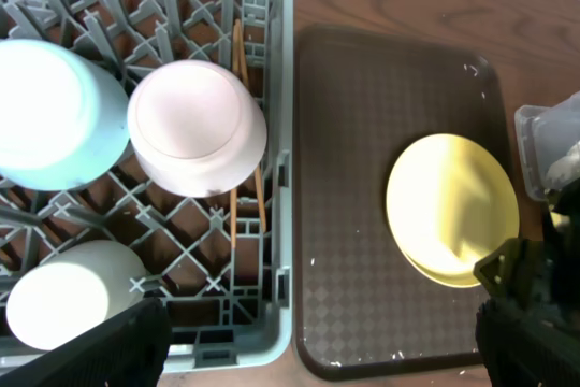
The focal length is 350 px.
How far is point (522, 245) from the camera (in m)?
0.311
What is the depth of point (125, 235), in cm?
32.6
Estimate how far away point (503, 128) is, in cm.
48.6
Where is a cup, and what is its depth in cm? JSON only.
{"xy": [51, 102], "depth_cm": 25.0}
